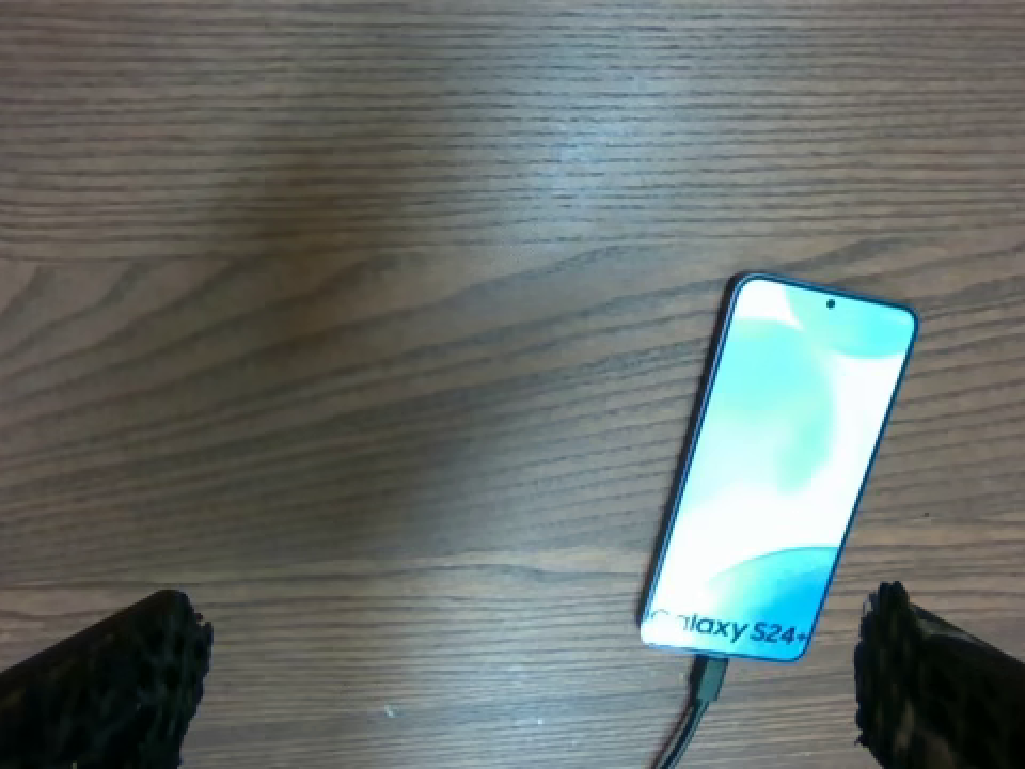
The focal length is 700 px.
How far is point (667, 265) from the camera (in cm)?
25.7
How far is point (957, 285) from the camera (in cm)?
27.1
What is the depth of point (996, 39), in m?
0.247
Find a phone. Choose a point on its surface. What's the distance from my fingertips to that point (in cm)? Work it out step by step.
Where the fingertips would meet: at (533, 631), depth ≈ 9.5 cm
Phone: at (816, 342), depth ≈ 26.1 cm
Forward = object depth − fingertip depth = 26.1 − 9.5 = 16.6 cm
Right of the fingertips ≈ 10.5 cm
Down from the fingertips ≈ -5.0 cm
Total distance = √(forward² + right² + down²) = √(16.6² + 10.5² + (-5.0)²) = 20.3 cm
